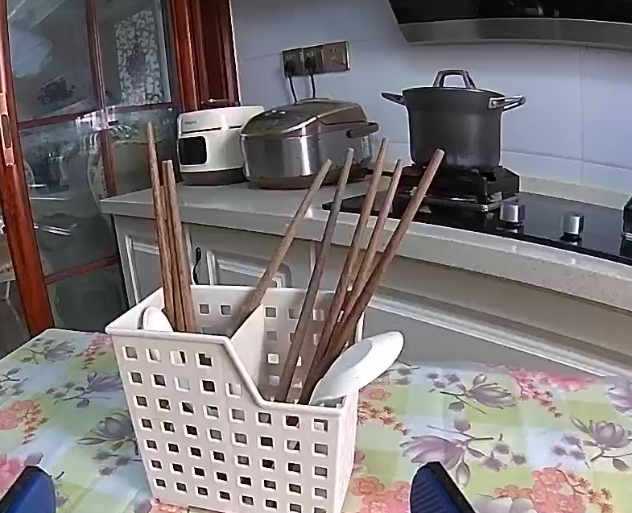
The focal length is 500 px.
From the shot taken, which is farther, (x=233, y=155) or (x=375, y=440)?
(x=233, y=155)

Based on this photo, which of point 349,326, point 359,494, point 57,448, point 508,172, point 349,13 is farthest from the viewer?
point 349,13

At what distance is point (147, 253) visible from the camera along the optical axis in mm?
1312

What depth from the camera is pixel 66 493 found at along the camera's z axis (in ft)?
1.08

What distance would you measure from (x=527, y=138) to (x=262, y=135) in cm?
65.5

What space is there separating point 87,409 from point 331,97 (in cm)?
125.5

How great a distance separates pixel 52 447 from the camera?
388 millimetres

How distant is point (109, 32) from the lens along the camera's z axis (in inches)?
57.58

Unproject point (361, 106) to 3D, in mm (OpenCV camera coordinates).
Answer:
(145, -445, 1430)

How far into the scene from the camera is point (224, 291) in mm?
351

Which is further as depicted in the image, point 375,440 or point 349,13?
point 349,13

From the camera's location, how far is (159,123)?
1683 mm

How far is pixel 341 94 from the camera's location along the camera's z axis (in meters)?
1.46

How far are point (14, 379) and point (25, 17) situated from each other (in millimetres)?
1257

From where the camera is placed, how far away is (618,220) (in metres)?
0.85

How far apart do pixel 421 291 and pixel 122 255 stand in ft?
3.18

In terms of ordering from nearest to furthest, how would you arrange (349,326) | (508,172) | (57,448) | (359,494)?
(349,326) → (359,494) → (57,448) → (508,172)

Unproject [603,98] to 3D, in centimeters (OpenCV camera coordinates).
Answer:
(67.8, -39.1, 98.3)

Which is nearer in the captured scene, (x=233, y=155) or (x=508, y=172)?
(x=508, y=172)

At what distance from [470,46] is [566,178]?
15.83 inches

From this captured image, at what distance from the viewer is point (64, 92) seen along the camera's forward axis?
1373mm

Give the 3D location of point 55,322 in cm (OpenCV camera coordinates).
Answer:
(-83.9, 19.6, 144.5)

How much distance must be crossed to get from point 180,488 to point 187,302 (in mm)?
136
